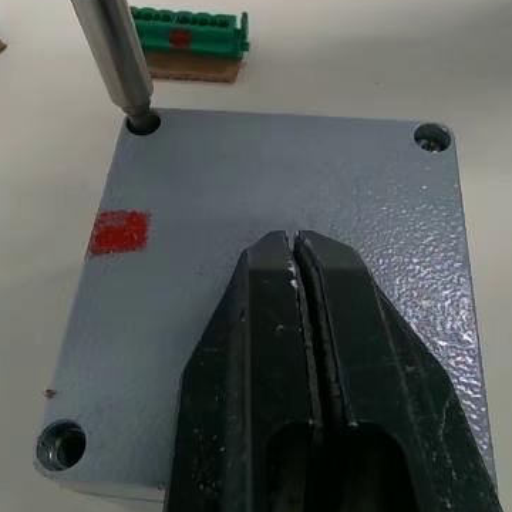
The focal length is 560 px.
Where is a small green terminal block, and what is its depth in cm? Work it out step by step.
Position in the image: (167, 30)
Opposite edges: (188, 52), (190, 13)
Apparent span = √((190 − 188)² + (52 − 13)²) = 39 px
Physical span ≈ 1.3 cm
Depth = focal length × physical span ÷ apparent span = 560 × 1.3 ÷ 39 = 18.7 cm
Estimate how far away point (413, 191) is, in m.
0.11
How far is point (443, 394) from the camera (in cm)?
6.2
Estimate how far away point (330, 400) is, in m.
0.06
